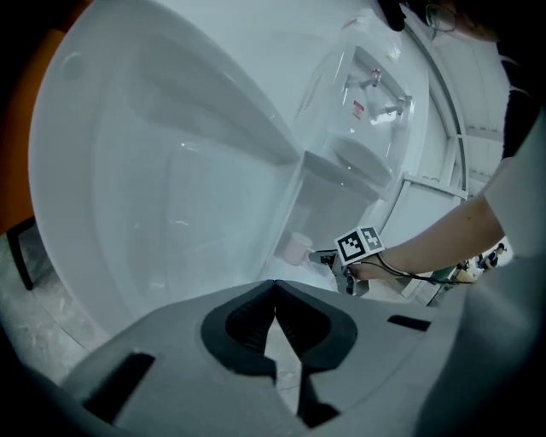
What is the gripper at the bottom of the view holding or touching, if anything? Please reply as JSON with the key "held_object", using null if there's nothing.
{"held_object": null}
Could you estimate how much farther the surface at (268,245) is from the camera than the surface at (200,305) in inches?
That's about 8.8 inches.
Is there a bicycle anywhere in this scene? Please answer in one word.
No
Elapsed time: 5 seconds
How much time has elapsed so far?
5 seconds
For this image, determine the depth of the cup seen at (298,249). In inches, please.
The cup seen at (298,249) sits about 16.7 inches away.
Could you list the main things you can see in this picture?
I can see white bathroom-style fixtures with a sink and faucet, a person's arm, a device with black-and-white square markers, a small pale cup-like container, and part of a gripper.
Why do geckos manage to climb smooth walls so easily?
Geckos have toe pads covered in millions of tiny hairs that cling to surfaces.
